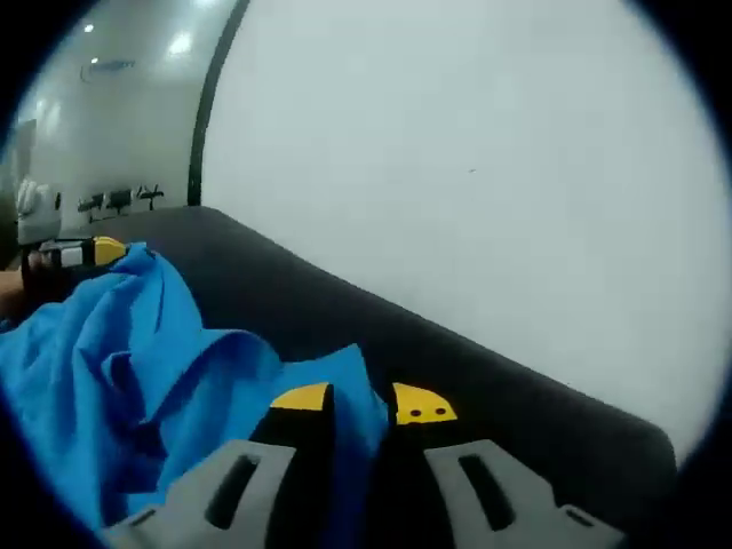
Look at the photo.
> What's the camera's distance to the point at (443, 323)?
240 millimetres
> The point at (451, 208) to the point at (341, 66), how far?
254 millimetres
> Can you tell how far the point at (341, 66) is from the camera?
244 millimetres
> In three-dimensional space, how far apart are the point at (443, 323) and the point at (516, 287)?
85 millimetres
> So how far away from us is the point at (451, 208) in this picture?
212 millimetres
